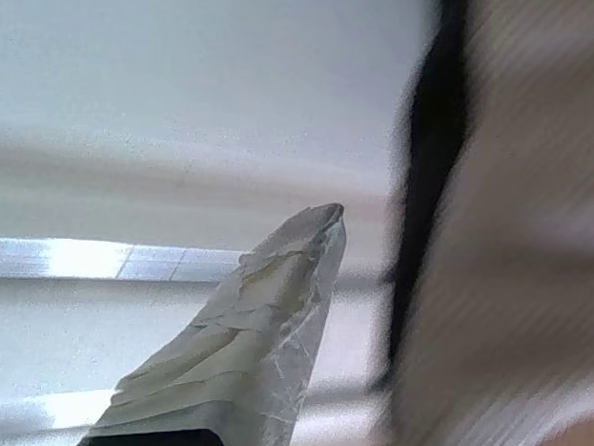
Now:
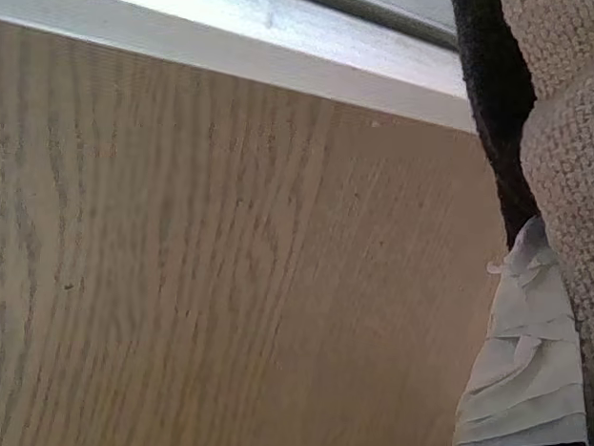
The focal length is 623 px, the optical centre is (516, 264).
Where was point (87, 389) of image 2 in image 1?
out of view
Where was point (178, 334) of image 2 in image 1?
out of view
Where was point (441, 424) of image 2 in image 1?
out of view
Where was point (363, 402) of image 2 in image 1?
out of view
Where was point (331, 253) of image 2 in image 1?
out of view
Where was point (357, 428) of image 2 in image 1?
out of view
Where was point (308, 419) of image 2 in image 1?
out of view
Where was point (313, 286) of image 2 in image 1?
out of view
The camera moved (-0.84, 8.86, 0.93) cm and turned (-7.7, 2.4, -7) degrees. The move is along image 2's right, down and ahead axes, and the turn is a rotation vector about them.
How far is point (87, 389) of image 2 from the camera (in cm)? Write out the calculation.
Same point in image 1: out of view, so can't triangulate
Estimated depth ≈ 28.3 cm
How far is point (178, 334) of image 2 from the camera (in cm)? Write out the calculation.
Same point in image 1: out of view, so can't triangulate
Estimated depth ≈ 30.1 cm
